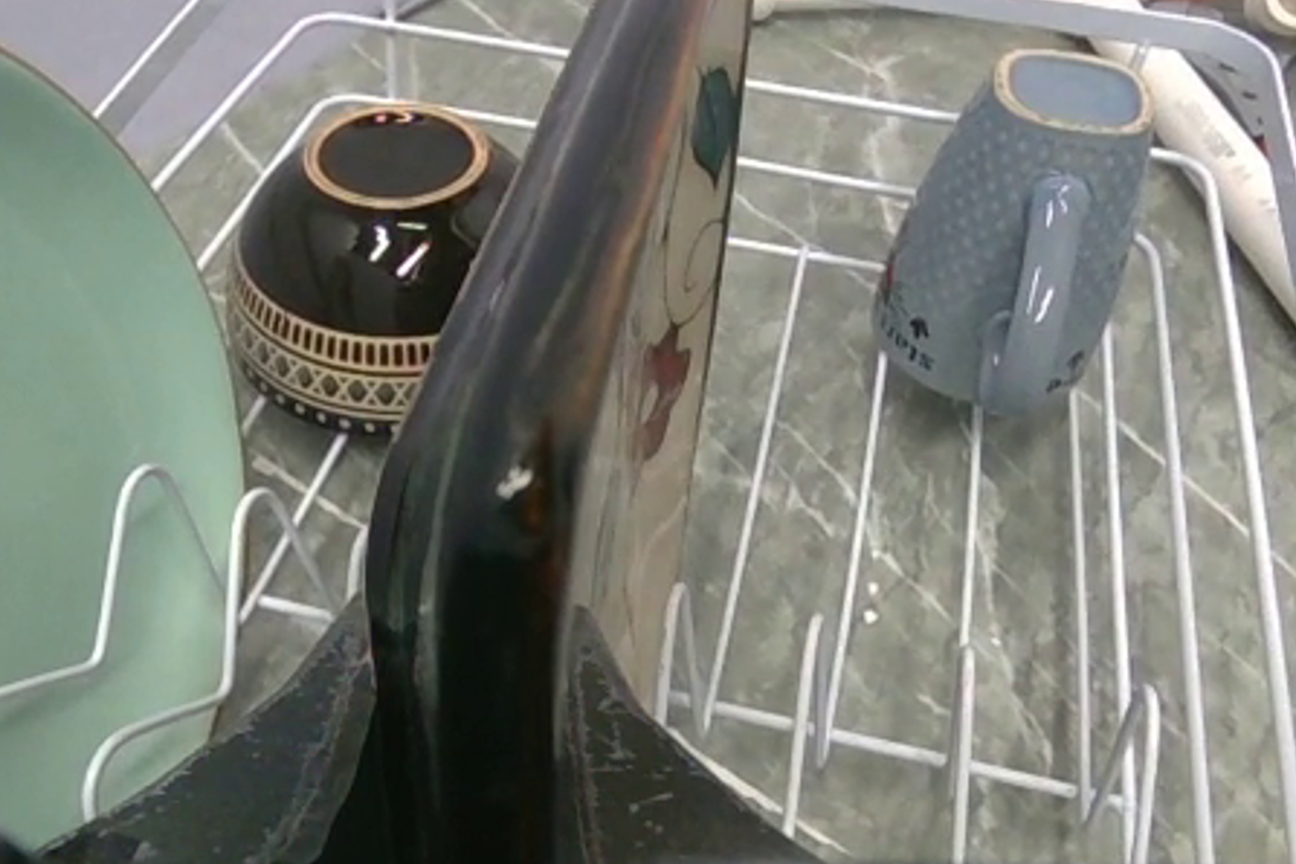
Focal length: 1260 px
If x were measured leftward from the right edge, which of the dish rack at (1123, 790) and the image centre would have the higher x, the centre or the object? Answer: The centre
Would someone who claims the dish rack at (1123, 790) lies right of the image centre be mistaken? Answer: No
